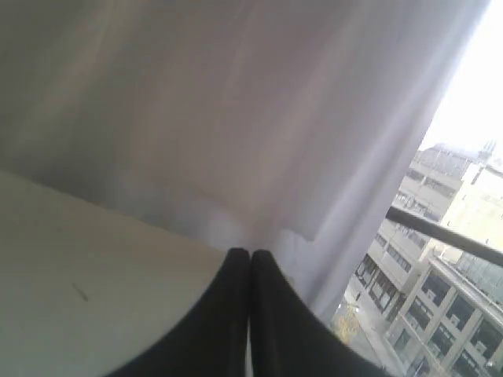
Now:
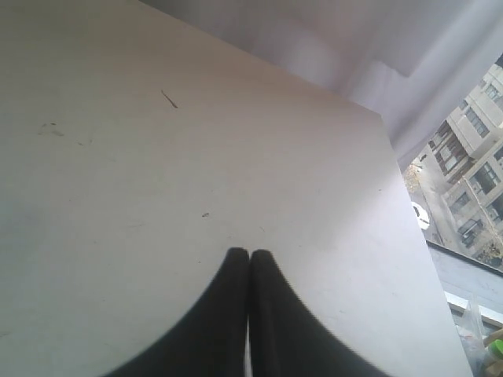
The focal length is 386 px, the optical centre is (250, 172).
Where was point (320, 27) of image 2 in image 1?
[232, 203]
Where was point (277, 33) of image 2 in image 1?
[195, 210]
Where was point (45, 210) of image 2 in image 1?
out of view
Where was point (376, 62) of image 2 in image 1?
[285, 228]
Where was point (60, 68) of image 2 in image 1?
out of view
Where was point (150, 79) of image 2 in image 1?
[65, 276]
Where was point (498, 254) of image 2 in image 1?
out of view
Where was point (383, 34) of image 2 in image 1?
[286, 206]
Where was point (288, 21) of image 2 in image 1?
[204, 200]
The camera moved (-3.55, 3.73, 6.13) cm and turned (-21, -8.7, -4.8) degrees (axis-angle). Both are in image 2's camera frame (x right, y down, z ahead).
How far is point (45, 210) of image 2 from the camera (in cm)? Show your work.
In image 1: out of view, so can't triangulate
Estimated depth ≈ 29.6 cm
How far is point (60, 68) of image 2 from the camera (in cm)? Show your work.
In image 1: out of view, so can't triangulate
Estimated depth ≈ 42.8 cm
